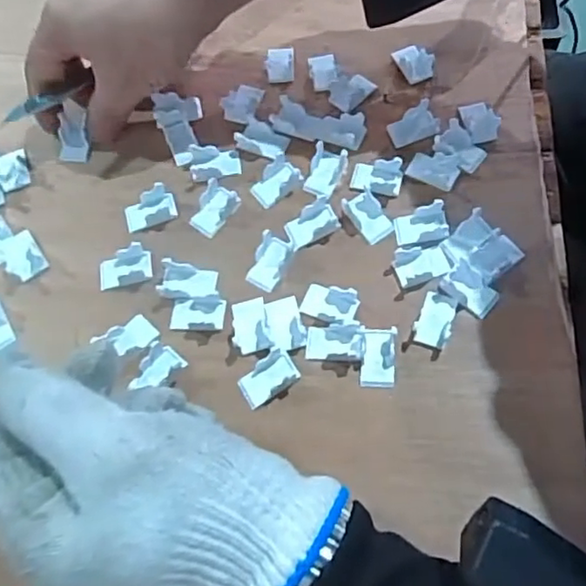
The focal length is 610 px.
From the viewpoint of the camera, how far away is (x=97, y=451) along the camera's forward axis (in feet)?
0.764

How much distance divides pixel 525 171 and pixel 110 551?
0.289 metres

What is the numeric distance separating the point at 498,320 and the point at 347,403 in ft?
0.304

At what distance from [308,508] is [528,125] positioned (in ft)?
0.873

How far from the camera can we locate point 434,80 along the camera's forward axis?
0.387 meters

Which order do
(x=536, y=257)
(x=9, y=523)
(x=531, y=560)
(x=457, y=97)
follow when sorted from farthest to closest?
(x=457, y=97)
(x=536, y=257)
(x=9, y=523)
(x=531, y=560)

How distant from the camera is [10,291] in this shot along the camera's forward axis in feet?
1.235

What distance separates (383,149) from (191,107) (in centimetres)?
13.1

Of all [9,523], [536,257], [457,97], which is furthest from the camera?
[457,97]

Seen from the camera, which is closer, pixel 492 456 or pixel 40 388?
pixel 40 388

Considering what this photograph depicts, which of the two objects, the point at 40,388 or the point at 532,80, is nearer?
the point at 40,388

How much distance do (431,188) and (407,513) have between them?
0.179 meters

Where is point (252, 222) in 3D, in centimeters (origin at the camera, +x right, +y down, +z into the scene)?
(-2.3, -4.4, 37.2)

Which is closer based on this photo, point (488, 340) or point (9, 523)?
point (9, 523)

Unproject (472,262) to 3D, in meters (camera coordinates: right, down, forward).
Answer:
(0.102, -0.018, 0.338)

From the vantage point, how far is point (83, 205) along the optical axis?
0.392 metres

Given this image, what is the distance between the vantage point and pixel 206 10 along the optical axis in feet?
1.073

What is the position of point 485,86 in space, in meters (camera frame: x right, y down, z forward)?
(0.128, -0.136, 0.381)

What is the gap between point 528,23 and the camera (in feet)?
1.313

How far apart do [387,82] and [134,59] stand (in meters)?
0.160

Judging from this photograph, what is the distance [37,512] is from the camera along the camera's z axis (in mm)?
243

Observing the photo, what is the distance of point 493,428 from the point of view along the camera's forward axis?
0.312 meters

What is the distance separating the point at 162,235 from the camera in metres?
0.375
